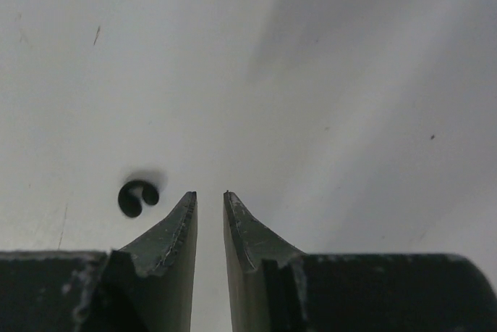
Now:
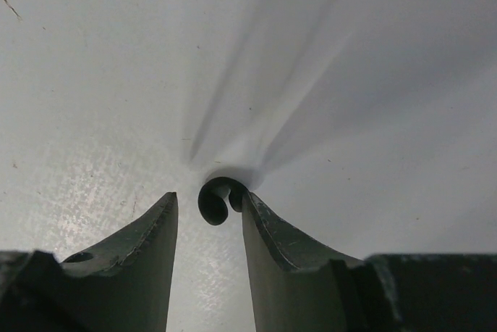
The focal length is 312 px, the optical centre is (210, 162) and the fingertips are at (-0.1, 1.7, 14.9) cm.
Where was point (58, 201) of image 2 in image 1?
[0, 213]
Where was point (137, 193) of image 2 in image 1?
[68, 200]
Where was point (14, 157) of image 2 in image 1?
out of view
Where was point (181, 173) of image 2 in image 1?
[104, 179]
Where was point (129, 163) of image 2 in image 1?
[60, 174]
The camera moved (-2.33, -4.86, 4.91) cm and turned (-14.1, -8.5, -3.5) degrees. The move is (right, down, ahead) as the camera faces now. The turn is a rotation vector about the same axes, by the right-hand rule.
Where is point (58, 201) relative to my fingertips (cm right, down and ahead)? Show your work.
Match in image 1: (0, 213)
Lens distortion: small
With the camera's turn undone = (0, 213) rotated by (14.1, 8.5, 3.5) degrees = (62, 124)
Shift in y = 124 - 201 = -77 px
Pixels from centre = 124 - 162 = -38 px
Depth = (focal length · move down - pixels from centre · move ahead) / shift = (312 · (-4.86) - (-38) · 4.91) / (-77) = (-1516.32 - (-186.58)) / (-77) = -1329.74 / (-77) = 17.3 cm
Right of the camera = (x - centre x) · depth / focal length = (58 - 210) · 17.3 / 312 = -8.4 cm
Down from the camera = (y - centre y) · depth / focal length = (201 - 162) · 17.3 / 312 = 2.2 cm
Offset = (right, down, depth) - fingertips = (-8.4, 2.2, 17.3) - (-0.1, 1.7, 14.9) = (-8.3, 0.5, 2.4) cm
If I closed now, would that point be between the fingertips? no
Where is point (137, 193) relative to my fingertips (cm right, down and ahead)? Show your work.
Match in image 1: (68, 200)
Lens distortion: small
With the camera's turn undone = (68, 200) rotated by (14.1, 8.5, 3.5) degrees = (121, 116)
Shift in y = 116 - 193 = -77 px
Pixels from centre = 116 - 162 = -46 px
Depth = (focal length · move down - pixels from centre · move ahead) / shift = (312 · (-4.86) - (-46) · 4.91) / (-77) = (-1516.32 - (-225.86)) / (-77) = -1290.46 / (-77) = 16.8 cm
Right of the camera = (x - centre x) · depth / focal length = (137 - 210) · 16.8 / 312 = -3.9 cm
Down from the camera = (y - centre y) · depth / focal length = (193 - 162) · 16.8 / 312 = 1.7 cm
Offset = (right, down, depth) - fingertips = (-3.9, 1.7, 16.8) - (-0.1, 1.7, 14.9) = (-3.8, 0.0, 1.9) cm
If I closed now, would that point be between the fingertips? maybe
